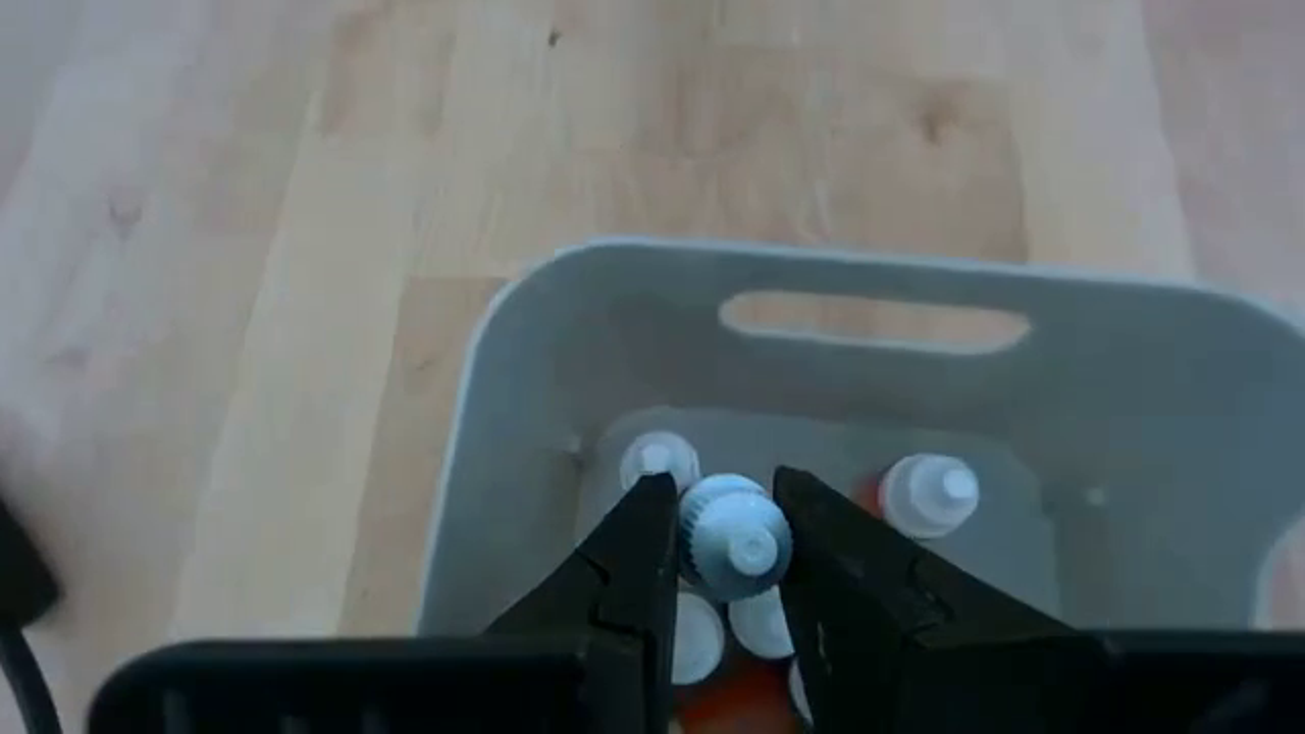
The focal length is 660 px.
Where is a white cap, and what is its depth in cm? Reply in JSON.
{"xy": [930, 482], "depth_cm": 14.1}
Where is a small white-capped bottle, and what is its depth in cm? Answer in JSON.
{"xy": [737, 537], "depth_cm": 8.4}
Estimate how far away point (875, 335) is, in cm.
19.2
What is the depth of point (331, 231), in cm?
21.2
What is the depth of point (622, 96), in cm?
22.5
